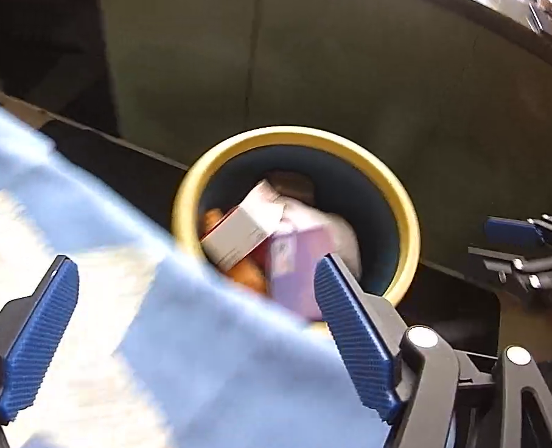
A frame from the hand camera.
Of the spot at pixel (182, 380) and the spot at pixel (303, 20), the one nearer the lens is the spot at pixel (182, 380).
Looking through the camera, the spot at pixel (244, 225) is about 33.3 cm away.
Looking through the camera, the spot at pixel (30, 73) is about 101.1 cm away.
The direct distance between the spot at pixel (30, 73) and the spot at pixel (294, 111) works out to 95.7 cm.
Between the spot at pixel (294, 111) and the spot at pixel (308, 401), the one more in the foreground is the spot at pixel (308, 401).
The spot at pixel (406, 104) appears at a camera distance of 68.2 cm.
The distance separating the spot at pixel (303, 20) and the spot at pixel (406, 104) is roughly 25.8 cm.
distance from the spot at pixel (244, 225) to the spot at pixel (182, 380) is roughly 15.8 cm
